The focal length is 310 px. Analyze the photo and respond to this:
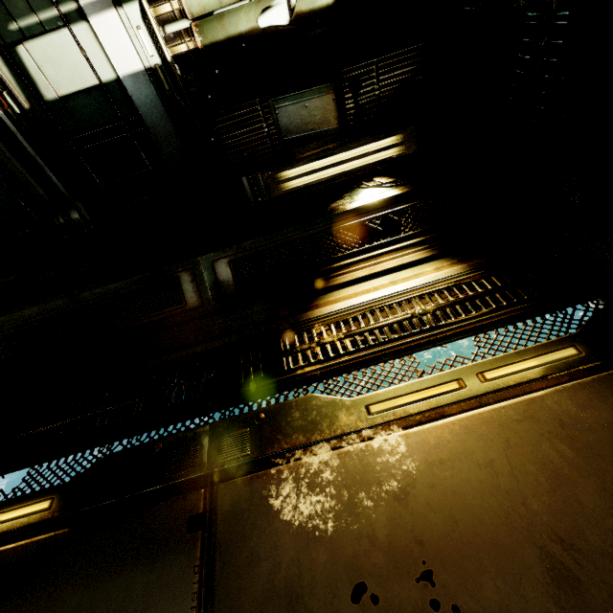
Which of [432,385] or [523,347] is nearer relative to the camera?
[432,385]

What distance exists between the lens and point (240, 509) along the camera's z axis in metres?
1.81

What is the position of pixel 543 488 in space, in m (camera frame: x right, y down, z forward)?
(1.20, 0.92, 1.55)

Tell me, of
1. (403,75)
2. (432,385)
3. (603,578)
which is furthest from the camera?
(403,75)

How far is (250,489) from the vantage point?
1.87 m

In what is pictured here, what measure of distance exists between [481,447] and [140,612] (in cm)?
202

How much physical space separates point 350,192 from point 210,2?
2.43 metres

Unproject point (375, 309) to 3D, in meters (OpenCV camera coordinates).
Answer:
(0.59, 0.03, 2.61)

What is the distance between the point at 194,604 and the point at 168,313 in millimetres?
2274

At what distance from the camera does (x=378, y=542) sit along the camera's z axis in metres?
1.55

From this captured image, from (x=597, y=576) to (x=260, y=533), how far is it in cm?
155

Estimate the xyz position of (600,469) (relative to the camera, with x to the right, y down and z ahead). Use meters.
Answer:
(1.48, 0.82, 1.55)

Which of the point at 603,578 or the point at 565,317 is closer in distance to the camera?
the point at 603,578

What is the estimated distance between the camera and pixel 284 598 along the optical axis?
1.49 meters

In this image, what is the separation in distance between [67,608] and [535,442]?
272 centimetres

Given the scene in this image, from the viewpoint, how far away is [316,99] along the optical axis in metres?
3.10

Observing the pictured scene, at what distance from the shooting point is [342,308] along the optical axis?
8.82ft

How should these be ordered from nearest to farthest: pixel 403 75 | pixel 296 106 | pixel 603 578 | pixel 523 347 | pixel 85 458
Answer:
pixel 603 578 < pixel 523 347 < pixel 85 458 < pixel 296 106 < pixel 403 75

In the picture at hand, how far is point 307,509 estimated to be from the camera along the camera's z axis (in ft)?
5.67

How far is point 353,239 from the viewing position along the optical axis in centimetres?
306

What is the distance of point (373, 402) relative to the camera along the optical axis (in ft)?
6.63

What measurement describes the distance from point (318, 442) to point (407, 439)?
0.54m

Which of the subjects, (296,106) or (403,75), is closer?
(296,106)
